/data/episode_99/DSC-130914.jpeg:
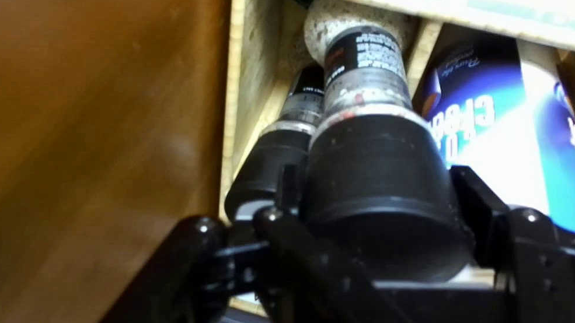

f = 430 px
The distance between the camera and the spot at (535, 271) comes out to 9.1 centimeters.
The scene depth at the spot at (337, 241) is 13.6 centimeters.
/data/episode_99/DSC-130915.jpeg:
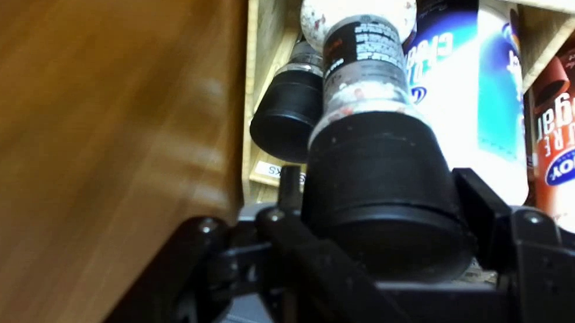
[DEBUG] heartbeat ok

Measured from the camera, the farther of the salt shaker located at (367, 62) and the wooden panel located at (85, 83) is the salt shaker.
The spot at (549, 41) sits 26.0 centimeters from the camera.
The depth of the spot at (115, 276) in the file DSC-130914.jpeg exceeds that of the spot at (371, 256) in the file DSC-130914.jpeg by 4.5 centimeters.
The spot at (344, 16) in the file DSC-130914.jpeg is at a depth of 22.0 centimeters.
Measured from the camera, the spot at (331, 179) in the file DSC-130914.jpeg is 14.3 centimeters away.
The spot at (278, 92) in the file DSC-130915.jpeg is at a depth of 30.3 centimeters.
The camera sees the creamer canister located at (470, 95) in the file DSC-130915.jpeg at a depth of 23.2 centimeters.
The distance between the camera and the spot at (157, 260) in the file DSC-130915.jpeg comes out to 10.3 centimeters.
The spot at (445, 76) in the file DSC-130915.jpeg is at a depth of 24.4 centimeters.
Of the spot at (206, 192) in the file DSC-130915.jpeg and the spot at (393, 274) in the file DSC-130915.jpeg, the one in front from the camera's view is the spot at (393, 274) in the file DSC-130915.jpeg.
